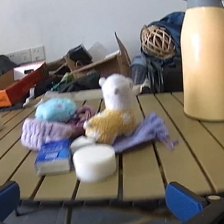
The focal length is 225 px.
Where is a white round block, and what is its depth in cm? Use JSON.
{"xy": [95, 162], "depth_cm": 30.4}
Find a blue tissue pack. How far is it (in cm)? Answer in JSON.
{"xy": [54, 156], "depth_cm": 34.4}
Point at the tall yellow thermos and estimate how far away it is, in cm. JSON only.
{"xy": [210, 55], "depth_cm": 40.4}
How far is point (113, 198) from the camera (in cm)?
26.8
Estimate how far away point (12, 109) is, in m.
0.862
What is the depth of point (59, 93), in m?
0.849
